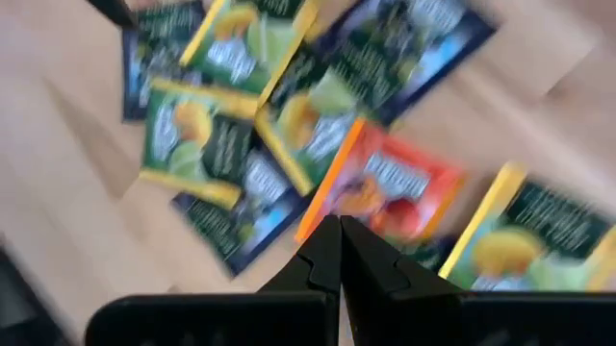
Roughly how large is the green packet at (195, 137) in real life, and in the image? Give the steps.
Actual size ~ 6.4 cm
Edges: (184, 189), (207, 89)
Apparent size = sqrt((207 - 184)**2 + (189 - 89)**2) = 103 px
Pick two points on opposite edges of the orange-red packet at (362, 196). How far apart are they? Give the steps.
Actual size ~ 6.4 cm
Edges: (325, 177), (431, 233)
Apparent size = sqrt((431 - 325)**2 + (233 - 177)**2) = 120 px
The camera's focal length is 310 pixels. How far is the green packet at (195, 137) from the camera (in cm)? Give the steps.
Distance = focal length * actual size / apparent size = 310 * 6.4 / 103 = 19.3 cm
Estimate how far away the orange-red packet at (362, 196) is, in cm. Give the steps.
Distance = focal length * actual size / apparent size = 310 * 6.4 / 120 = 16.5 cm
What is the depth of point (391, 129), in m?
0.170
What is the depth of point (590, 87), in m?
0.147
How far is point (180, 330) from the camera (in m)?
0.035
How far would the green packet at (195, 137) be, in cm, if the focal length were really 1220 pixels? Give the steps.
Distance = focal length * actual size / apparent size = 1220 * 6.4 / 103 = 75.8 cm
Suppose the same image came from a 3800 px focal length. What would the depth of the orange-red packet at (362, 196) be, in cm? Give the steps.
Distance = focal length * actual size / apparent size = 3800 * 6.4 / 120 = 202.7 cm
